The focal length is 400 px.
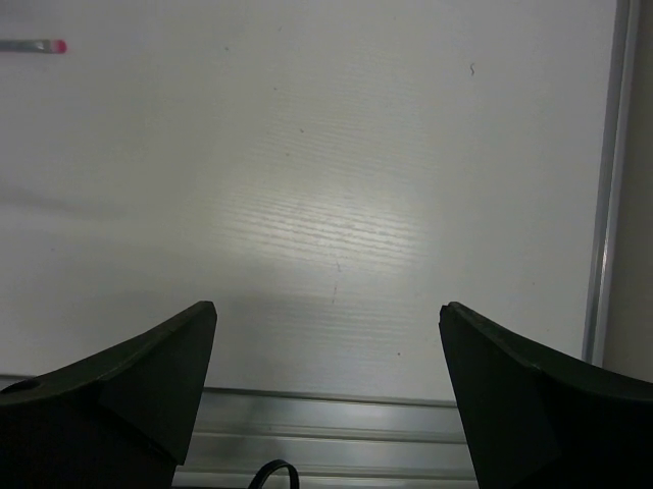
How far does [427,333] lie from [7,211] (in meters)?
0.30

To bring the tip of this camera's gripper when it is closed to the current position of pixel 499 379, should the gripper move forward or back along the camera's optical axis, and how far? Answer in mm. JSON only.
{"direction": "back", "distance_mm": 52}

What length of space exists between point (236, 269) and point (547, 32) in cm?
31.2

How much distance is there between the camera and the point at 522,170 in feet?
1.05

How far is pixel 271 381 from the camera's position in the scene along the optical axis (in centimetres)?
28.5

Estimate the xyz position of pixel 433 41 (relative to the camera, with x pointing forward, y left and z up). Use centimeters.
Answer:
(30.6, -7.6, 16.0)

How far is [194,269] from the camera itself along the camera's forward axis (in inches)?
10.84

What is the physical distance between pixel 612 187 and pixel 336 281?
25.9cm

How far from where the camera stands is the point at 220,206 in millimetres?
278

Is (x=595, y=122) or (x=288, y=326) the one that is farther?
(x=595, y=122)

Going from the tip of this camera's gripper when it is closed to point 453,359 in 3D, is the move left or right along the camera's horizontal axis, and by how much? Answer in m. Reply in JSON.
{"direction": "right", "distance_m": 0.042}

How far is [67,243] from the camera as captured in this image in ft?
0.86

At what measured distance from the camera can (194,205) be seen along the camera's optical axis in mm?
275

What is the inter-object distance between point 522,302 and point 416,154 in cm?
14.6

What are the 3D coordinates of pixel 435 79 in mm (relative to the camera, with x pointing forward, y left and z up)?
(307, -78, 131)

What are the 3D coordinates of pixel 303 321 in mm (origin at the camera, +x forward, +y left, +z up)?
(289, 22, -52)

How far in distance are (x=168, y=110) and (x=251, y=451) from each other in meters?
0.25

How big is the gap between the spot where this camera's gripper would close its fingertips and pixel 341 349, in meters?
0.15

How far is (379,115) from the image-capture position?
299 millimetres

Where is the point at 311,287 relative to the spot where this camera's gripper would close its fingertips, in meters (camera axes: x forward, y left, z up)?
(0.141, 0.013, -0.006)

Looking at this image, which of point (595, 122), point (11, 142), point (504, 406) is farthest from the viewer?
point (595, 122)

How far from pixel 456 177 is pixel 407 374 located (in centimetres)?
15.6

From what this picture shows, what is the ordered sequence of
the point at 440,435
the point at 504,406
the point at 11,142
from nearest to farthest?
the point at 504,406
the point at 11,142
the point at 440,435

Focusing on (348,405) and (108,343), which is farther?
(348,405)

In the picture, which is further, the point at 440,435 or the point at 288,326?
the point at 440,435

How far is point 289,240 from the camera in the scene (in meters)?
0.29

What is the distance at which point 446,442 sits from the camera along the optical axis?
314 mm
